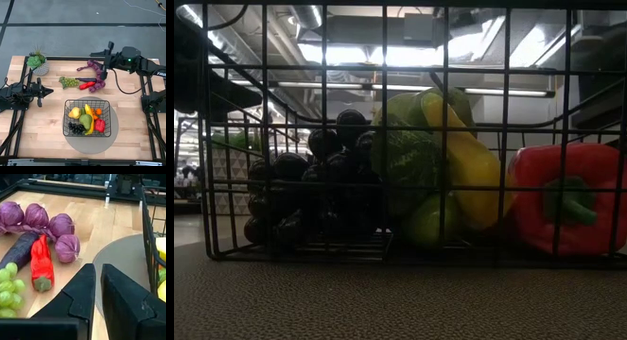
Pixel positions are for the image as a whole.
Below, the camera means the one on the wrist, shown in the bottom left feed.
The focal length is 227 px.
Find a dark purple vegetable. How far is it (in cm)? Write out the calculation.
Pixel: (16, 255)
Opposite edges: (7, 251), (25, 265)
Apparent size = √((25 - 7)² + (265 - 251)²) = 23 px
Physical size ≈ 4.1 cm
Distance = focal length · physical size / apparent size = 227 · 4.1 / 23 = 40.5 cm
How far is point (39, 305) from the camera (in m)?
0.329
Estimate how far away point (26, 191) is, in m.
0.856
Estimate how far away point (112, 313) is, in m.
0.080
